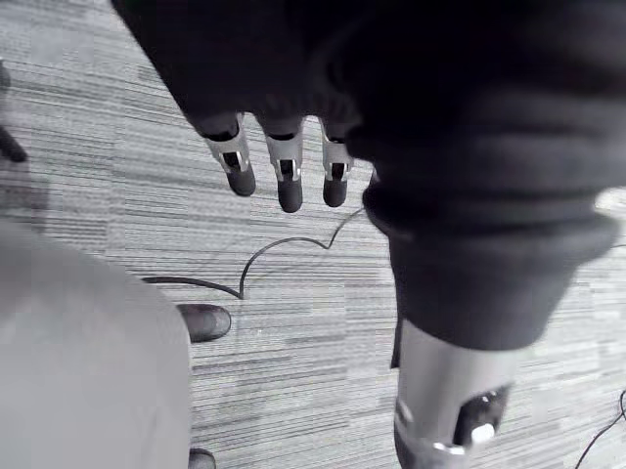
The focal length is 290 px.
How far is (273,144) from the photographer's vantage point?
14.3cm

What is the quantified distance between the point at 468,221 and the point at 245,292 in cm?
61.7

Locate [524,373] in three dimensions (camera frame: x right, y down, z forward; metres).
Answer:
(0.691, 0.436, 1.020)

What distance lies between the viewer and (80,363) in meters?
0.163

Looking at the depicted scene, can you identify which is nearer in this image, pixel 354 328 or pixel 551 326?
pixel 354 328

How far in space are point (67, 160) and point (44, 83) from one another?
0.465 feet

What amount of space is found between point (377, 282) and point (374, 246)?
0.096m

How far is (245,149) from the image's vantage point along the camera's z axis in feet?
0.479

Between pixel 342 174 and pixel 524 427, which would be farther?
pixel 524 427

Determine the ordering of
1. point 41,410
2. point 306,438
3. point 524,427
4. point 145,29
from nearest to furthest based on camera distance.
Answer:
point 145,29, point 41,410, point 306,438, point 524,427

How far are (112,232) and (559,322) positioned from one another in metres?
1.446

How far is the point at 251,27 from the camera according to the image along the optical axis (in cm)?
7.0

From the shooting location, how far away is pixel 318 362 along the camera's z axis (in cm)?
69.9

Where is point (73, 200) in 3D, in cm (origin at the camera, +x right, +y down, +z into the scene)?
(-43.8, -8.0, 53.0)

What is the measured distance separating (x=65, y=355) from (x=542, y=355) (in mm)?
1342

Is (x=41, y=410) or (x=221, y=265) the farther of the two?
(x=221, y=265)

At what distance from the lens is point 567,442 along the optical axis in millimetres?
1107

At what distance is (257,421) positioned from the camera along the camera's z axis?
2.066 ft

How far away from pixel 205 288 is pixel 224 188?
21.7 centimetres

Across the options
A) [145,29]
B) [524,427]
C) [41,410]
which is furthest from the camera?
[524,427]

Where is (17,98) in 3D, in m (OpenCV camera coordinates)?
(-0.522, -0.254, 0.504)

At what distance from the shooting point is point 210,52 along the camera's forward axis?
0.076m

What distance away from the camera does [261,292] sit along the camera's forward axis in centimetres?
65.5
